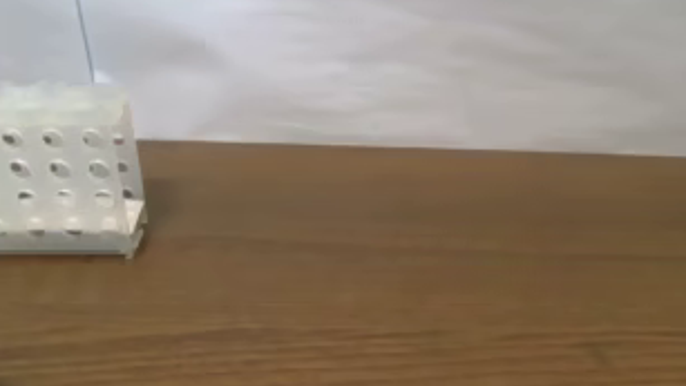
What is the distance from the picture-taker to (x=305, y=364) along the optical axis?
37.5 cm

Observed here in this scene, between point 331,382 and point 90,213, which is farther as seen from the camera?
point 90,213

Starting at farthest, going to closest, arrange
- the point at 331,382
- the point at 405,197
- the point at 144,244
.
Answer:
1. the point at 405,197
2. the point at 144,244
3. the point at 331,382

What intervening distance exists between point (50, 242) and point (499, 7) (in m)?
0.366

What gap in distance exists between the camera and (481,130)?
625mm

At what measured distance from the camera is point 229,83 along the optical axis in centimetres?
61.7

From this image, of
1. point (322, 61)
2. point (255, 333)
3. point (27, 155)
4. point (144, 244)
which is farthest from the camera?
point (322, 61)

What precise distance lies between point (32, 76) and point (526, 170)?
402 mm

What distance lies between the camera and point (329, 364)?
1.228 ft

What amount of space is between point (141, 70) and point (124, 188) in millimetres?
164

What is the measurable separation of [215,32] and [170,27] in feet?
0.112

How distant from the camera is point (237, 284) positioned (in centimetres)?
44.5

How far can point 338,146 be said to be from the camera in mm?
629

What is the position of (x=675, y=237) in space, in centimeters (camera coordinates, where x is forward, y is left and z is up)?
(49.6, -23.6, -3.1)

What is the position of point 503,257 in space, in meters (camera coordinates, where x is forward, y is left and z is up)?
(0.471, -0.106, -0.043)

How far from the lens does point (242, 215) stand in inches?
20.47

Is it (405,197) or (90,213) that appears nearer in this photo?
(90,213)

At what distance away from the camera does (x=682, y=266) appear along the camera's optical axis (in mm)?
462

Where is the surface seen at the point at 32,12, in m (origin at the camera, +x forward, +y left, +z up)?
(0.601, 0.234, 0.135)

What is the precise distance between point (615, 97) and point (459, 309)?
285mm

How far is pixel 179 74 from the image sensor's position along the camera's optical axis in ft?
2.022

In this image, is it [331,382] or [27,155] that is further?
[27,155]

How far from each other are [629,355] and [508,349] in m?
0.067
